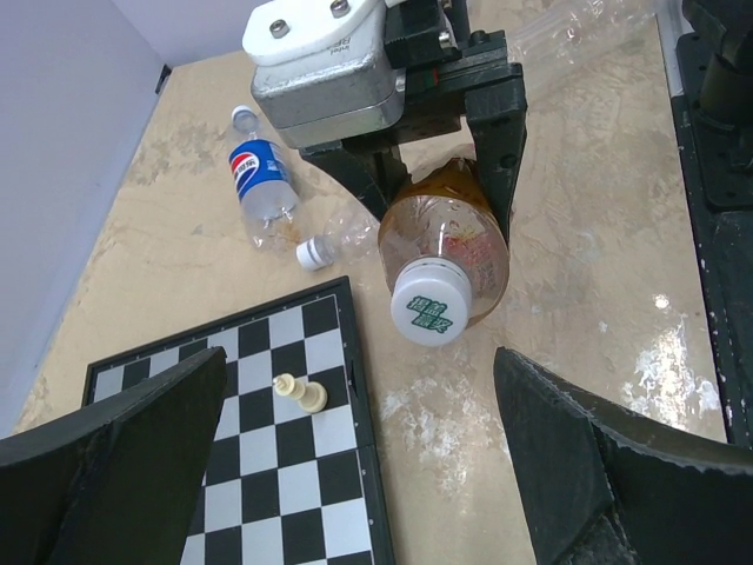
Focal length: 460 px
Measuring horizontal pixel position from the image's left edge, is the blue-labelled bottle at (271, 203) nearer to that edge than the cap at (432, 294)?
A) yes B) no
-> A
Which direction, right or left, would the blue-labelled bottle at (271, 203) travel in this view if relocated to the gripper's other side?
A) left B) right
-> B
